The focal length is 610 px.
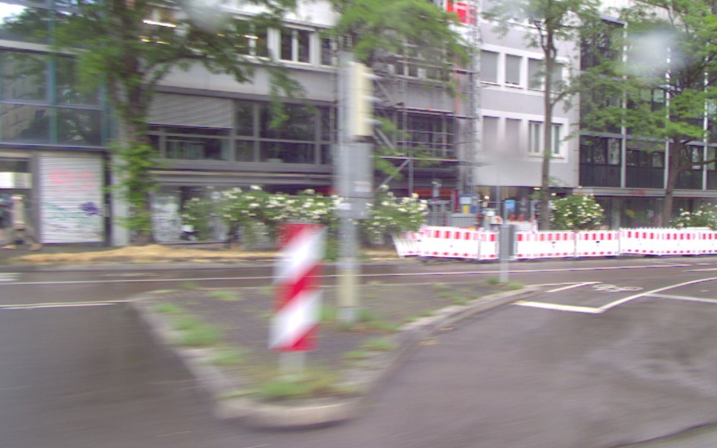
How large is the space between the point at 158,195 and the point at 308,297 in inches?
758

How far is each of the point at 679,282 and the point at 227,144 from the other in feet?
53.9

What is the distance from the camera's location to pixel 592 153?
133 ft

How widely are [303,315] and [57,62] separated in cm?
1920

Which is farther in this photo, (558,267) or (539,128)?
(539,128)

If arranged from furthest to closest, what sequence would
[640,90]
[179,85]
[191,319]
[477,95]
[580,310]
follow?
[477,95]
[640,90]
[179,85]
[580,310]
[191,319]

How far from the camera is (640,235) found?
24.4 meters

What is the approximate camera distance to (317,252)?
490cm

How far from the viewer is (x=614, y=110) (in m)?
27.9

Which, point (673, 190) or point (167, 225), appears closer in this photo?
point (167, 225)

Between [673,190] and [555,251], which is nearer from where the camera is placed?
[555,251]

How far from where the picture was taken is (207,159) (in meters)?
23.2

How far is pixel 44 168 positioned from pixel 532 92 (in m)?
22.4

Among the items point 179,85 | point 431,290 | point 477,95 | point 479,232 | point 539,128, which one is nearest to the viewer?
point 431,290

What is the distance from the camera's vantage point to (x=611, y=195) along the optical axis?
35007mm

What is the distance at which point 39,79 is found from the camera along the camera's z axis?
82.3 ft

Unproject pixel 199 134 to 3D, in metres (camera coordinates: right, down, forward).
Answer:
(-5.92, -3.24, 23.11)

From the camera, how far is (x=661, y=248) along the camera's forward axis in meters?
24.9

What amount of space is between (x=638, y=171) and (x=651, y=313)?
29258 mm

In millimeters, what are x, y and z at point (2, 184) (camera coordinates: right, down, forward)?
(-11582, -1252, 20461)

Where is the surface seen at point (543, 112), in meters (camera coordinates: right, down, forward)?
(7.98, -4.57, 25.58)

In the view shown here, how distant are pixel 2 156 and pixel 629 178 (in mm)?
31432

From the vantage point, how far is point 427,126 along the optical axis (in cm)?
3324
